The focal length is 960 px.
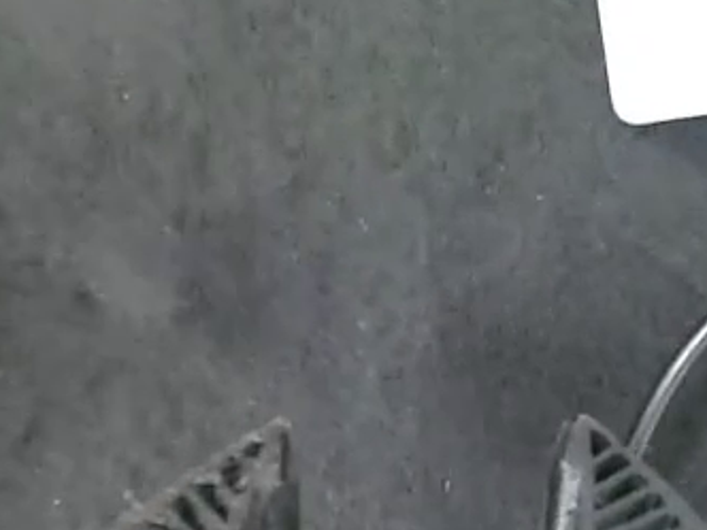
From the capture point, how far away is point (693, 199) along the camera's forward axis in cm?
15.0

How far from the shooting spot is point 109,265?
16.1 cm

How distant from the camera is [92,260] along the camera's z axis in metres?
0.161

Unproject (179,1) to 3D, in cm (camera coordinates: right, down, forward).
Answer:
(-2.9, -4.3, 16.4)

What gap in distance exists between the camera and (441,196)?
0.155m

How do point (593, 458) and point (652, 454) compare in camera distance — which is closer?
point (593, 458)

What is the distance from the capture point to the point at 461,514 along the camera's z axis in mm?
150

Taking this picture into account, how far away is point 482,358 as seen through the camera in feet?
0.498

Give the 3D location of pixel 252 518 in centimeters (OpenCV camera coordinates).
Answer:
(-1.2, 2.9, 10.9)

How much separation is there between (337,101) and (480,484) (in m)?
0.066

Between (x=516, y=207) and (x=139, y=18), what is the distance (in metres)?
0.070

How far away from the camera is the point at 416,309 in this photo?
154mm

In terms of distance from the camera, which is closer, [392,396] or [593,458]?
[593,458]

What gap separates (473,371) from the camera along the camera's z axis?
5.97 inches

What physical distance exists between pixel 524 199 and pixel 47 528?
0.094 m

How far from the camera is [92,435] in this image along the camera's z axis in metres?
0.158

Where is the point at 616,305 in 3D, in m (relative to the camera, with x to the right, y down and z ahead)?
(0.041, 0.006, 0.150)

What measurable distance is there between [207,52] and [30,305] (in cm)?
5.1

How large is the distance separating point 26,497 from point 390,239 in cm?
7.3

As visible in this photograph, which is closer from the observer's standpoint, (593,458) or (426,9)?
(593,458)

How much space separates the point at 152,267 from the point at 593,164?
7.3cm
